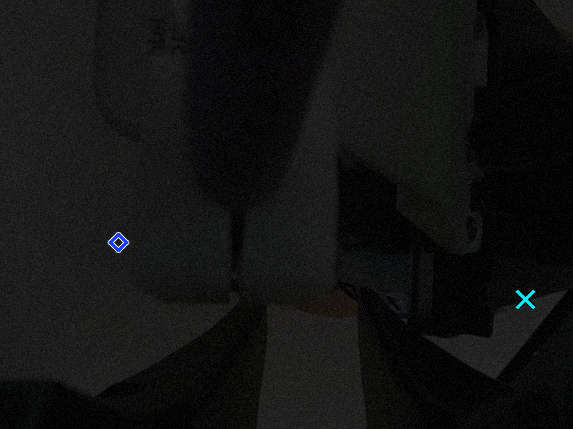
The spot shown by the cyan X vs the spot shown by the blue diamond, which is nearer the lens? spot shown by the cyan X
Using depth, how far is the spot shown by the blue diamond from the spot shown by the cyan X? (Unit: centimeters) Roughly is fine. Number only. 31
